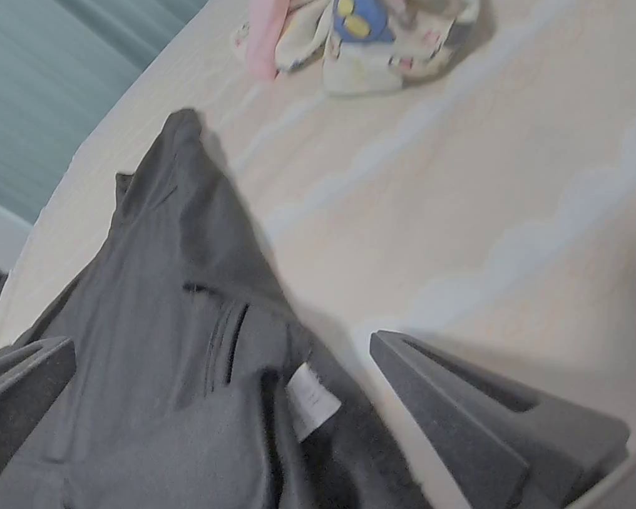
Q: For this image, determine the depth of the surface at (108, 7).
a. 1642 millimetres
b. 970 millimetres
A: b
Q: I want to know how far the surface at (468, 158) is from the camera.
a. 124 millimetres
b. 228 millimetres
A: a
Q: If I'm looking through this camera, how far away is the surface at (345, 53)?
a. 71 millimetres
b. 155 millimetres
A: b
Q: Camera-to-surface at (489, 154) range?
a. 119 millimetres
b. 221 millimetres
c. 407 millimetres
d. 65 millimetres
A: a
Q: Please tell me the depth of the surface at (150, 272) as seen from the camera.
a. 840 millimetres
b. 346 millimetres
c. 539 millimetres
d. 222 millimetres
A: d
